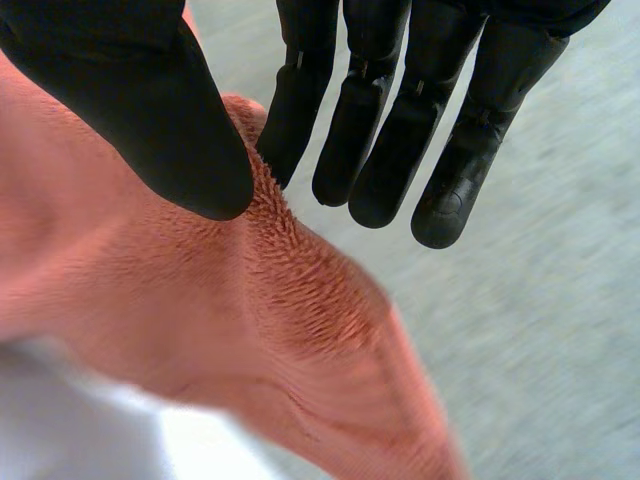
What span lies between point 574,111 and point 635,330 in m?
0.32

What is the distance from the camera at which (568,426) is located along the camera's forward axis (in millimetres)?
525

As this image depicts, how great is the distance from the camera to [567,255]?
54.9cm

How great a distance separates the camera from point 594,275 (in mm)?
544

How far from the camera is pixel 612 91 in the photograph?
56.9 cm

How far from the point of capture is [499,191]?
0.56 m

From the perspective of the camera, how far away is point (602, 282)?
542mm

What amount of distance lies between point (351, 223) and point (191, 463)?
1.173ft

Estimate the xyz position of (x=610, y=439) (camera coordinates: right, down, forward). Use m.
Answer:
(0.391, 0.270, 0.520)

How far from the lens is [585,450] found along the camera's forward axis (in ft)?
1.71

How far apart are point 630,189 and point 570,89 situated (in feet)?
0.55

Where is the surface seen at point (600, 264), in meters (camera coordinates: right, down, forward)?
(0.396, 0.039, 0.545)

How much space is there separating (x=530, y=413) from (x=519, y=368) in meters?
0.06

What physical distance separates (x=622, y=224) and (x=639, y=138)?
128mm

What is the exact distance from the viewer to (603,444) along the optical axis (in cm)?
52.0

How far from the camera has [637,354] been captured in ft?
1.74

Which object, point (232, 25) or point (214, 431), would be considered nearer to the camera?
point (214, 431)

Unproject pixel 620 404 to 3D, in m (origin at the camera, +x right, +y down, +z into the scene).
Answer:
(0.407, 0.225, 0.524)

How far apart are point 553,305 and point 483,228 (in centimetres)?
14.2
